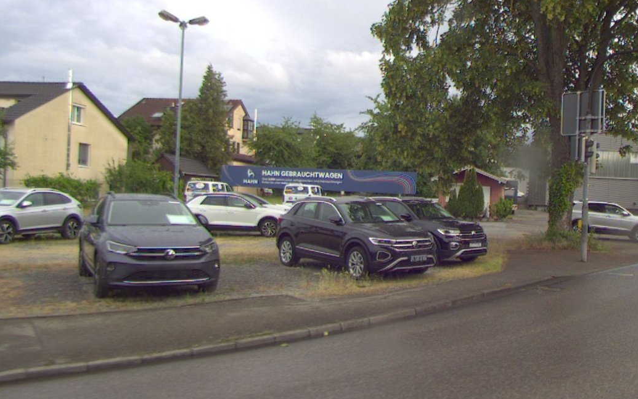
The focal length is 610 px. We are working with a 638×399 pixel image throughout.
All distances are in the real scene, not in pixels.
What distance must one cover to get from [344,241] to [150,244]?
14.3 ft

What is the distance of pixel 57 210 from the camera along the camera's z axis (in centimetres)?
1971

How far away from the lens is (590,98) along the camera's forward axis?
15.4 m

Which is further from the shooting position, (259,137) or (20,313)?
(259,137)

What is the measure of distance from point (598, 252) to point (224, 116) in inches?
1954

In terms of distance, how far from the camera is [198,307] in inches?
332

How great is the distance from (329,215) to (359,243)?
3.32 ft

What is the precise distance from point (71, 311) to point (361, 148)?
7081cm

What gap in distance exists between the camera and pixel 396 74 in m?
16.9

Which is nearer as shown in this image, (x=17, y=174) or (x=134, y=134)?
(x=17, y=174)

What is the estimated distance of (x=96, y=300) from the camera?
877 cm

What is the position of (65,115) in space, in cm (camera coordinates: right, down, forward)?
(-1714, -552, 4429)

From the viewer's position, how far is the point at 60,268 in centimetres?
1228

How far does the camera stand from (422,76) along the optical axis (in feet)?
55.7

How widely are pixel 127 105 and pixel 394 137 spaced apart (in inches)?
2384

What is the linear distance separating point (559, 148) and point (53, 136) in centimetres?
3574

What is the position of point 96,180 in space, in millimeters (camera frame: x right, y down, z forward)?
(-14727, -1189, 43165)

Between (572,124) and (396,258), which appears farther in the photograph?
(572,124)

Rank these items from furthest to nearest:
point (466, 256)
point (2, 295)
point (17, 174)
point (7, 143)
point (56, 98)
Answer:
1. point (56, 98)
2. point (17, 174)
3. point (7, 143)
4. point (466, 256)
5. point (2, 295)

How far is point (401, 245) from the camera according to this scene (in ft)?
38.3

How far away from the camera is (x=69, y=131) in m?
45.1

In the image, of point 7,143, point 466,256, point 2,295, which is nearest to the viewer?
point 2,295

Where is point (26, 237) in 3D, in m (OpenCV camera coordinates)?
(-8.32, 1.04, 18.74)
